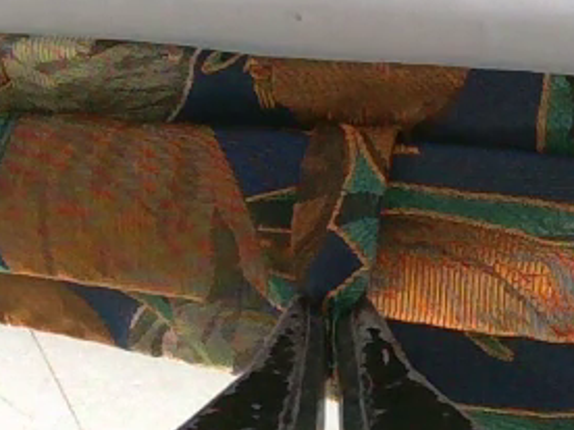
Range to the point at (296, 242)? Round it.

about 14cm

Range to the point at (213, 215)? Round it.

about 15cm

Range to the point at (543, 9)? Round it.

about 13cm

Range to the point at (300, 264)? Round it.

about 14cm

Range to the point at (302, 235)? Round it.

about 14cm

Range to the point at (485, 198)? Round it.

about 13cm

